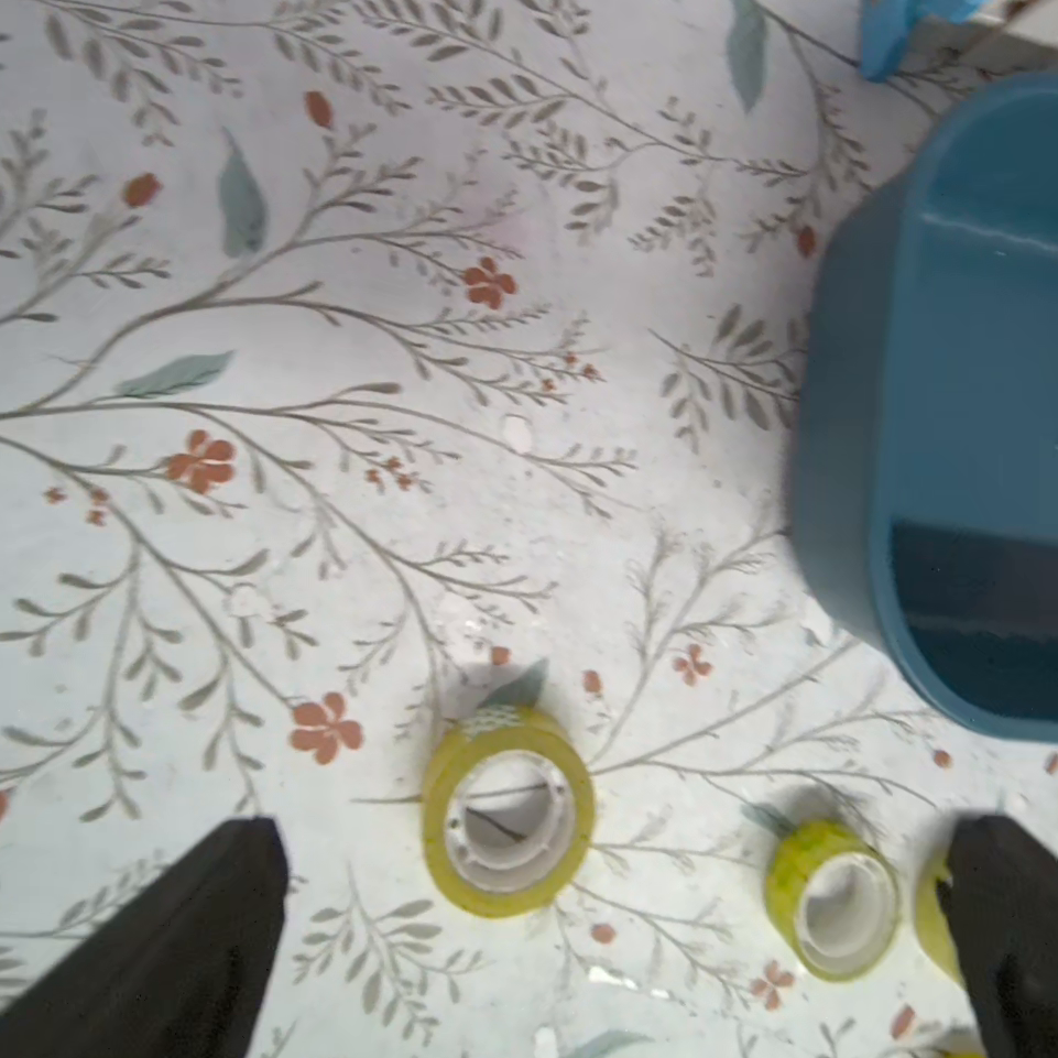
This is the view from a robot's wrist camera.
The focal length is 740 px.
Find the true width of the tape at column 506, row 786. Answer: Approximately 0.046 meters
